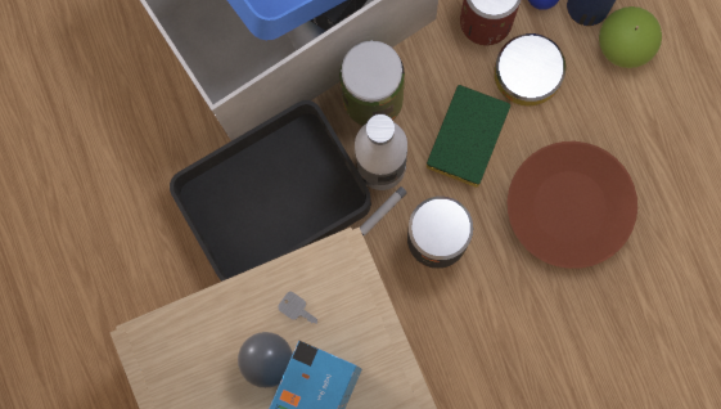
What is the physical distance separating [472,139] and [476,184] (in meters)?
0.055

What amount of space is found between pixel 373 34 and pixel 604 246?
37.9 centimetres

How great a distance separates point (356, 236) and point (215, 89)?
37.1 cm

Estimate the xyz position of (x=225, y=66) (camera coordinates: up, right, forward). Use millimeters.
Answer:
(175, -171, 1570)

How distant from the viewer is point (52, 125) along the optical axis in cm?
156.7

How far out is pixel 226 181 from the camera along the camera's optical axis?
1548 mm

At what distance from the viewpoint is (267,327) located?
4.210 feet

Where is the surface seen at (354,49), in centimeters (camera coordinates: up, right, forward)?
(17.7, -0.7, 142.0)

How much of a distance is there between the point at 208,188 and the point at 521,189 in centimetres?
38.6

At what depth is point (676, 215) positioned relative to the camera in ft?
5.026

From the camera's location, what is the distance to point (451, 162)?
4.980 feet

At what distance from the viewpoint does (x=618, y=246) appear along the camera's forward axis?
150.5 cm

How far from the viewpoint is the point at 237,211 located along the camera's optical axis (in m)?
1.542

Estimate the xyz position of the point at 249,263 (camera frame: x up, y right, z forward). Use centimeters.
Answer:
(-7.3, -13.7, 153.2)

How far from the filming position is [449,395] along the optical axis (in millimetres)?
1506

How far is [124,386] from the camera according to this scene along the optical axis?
4.976 ft
